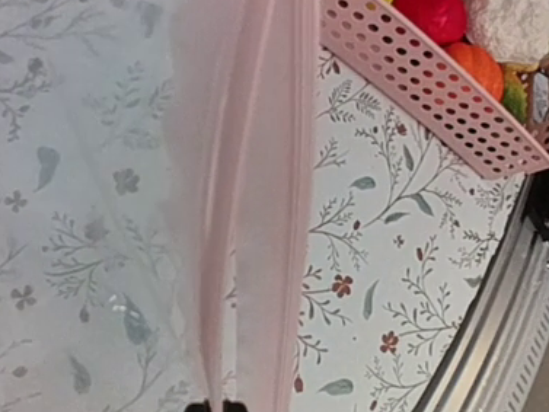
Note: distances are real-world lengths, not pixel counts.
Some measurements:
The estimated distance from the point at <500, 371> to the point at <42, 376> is 395 millimeters.
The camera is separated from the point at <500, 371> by 428 millimeters.
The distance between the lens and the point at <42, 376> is 242 millimeters.
